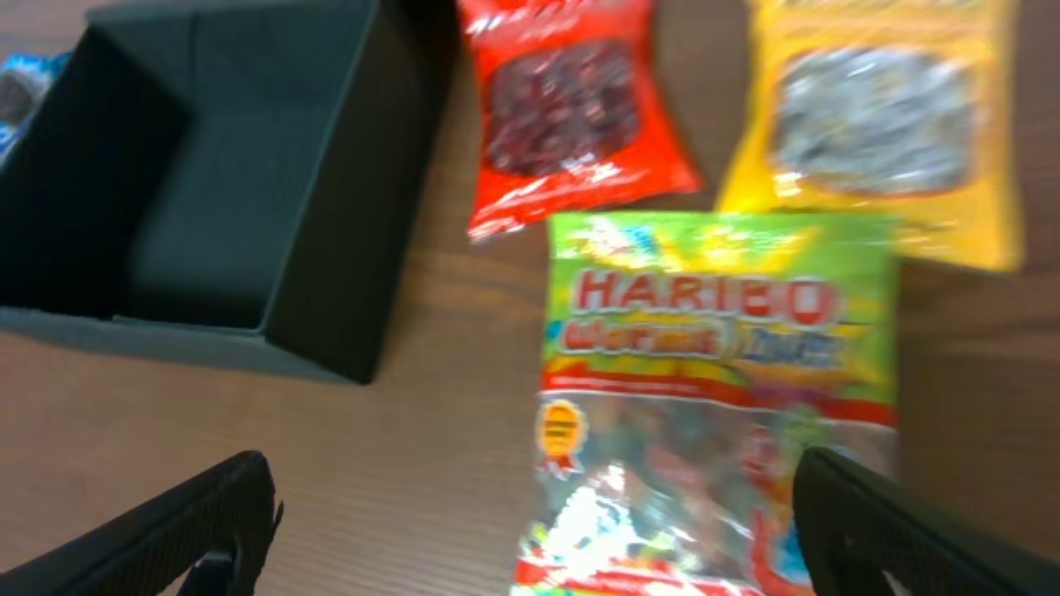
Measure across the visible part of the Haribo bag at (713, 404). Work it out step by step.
Actual span ≈ 13.6 cm
Edge pixels: (540, 403), (893, 406)
Apparent span = √((893 - 540)² + (406 - 403)²) = 353 px
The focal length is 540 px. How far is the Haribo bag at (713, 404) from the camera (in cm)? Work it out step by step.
Distance from the camera = focal length × actual span / apparent span = 540 × 13.6 / 353 = 20.8 cm
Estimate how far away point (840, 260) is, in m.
0.221
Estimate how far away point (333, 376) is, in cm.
25.1
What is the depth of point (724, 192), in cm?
24.4
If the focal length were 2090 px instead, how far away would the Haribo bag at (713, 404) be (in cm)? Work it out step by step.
Distance from the camera = focal length × actual span / apparent span = 2090 × 13.6 / 353 = 80.5 cm
